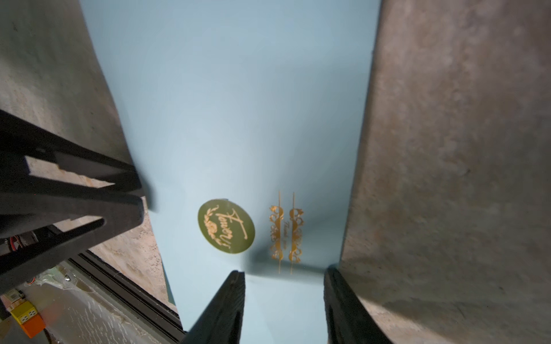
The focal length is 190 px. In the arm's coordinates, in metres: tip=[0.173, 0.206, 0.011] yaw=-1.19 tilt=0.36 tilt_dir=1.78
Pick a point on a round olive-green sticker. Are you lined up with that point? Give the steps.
Round olive-green sticker: pixel (227, 227)
Going straight down, the gripper lands at: (288, 265)
Gap right in the image ≈ -0.035 m
Gap up in the image ≈ 0.015 m
Image right, in the arm's axes = (cos(yaw), sin(yaw)) = (cos(-1.19), sin(-1.19)) = (0.372, -0.928)
Image up, in the arm's axes = (-sin(yaw), cos(yaw)) = (0.928, 0.372)
Move = gap right × image right + gap up × image up = -0.035 × (0.372, -0.928) + 0.015 × (0.928, 0.372) = (0.001, 0.038) m
Goal = tip + move = (0.173, 0.206) + (0.001, 0.038) = (0.174, 0.244) m
Distance to move = √(0.001² + 0.038²) = 0.038 m
Lined up (within 0.02 m)? 0.038 ≥ 0.02, so no
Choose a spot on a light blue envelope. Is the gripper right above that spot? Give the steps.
Light blue envelope: pixel (238, 119)
Going straight down, the gripper lands at: (288, 265)
Gap right in the image ≈ -0.022 m
Gap up in the image ≈ 0.070 m
Image right, in the arm's axes = (cos(yaw), sin(yaw)) = (cos(-1.19), sin(-1.19)) = (0.372, -0.928)
Image up, in the arm's axes = (-sin(yaw), cos(yaw)) = (0.928, 0.372)
Move = gap right × image right + gap up × image up = -0.022 × (0.372, -0.928) + 0.070 × (0.928, 0.372) = (0.057, 0.046) m
Goal = tip + move = (0.173, 0.206) + (0.057, 0.046) = (0.230, 0.252) m
Distance to move = √(0.057² + 0.046²) = 0.073 m
Lined up (within 0.02 m)? 0.073 ≥ 0.02, so no
